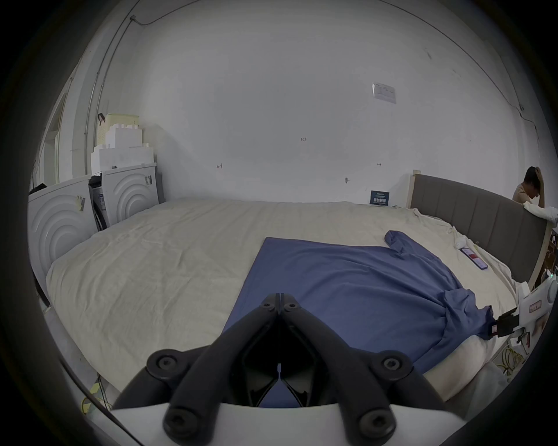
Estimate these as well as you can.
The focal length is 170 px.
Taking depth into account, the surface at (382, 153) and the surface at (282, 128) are 79.6 centimetres apart.
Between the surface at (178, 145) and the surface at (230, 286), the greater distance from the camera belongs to the surface at (178, 145).
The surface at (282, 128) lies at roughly 107.0 centimetres from the camera.
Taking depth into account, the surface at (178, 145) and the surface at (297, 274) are 144.1 centimetres apart.
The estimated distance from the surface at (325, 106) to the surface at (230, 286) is 126.9 centimetres.
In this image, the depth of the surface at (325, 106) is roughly 98.1 centimetres.
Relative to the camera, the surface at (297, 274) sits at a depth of 39.2 centimetres.
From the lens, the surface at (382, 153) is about 105.3 centimetres away.
